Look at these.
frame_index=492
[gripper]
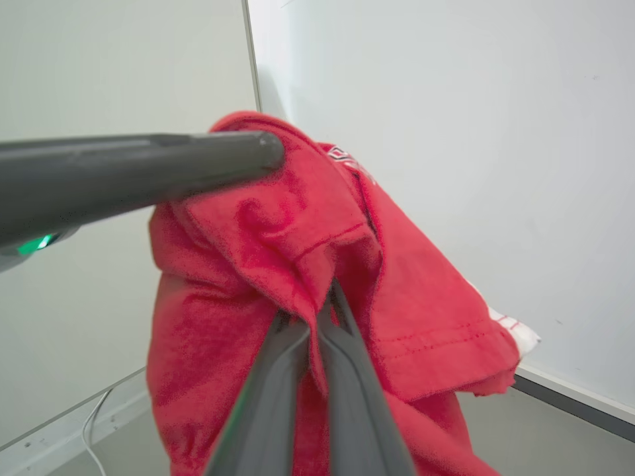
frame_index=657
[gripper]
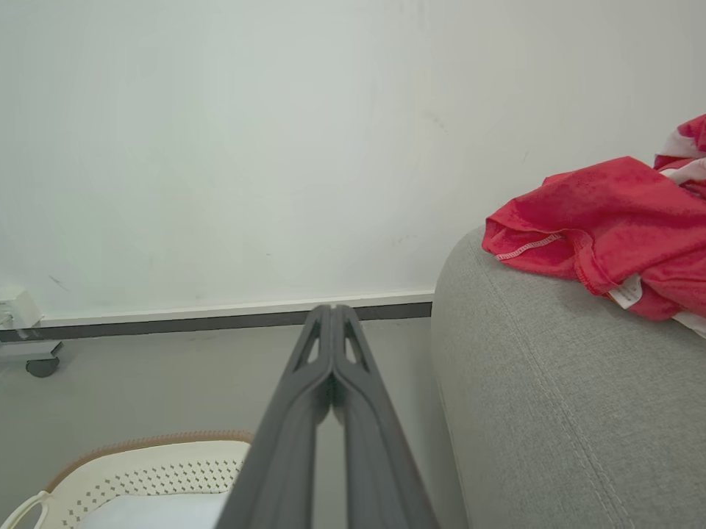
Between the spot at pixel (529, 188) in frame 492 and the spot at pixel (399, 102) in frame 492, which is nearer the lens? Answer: the spot at pixel (529, 188) in frame 492
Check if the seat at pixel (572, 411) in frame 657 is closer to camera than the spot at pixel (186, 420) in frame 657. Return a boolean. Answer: true
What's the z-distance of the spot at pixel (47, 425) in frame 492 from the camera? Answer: 59.6 centimetres
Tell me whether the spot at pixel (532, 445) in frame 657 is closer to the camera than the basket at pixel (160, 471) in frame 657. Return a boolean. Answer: true
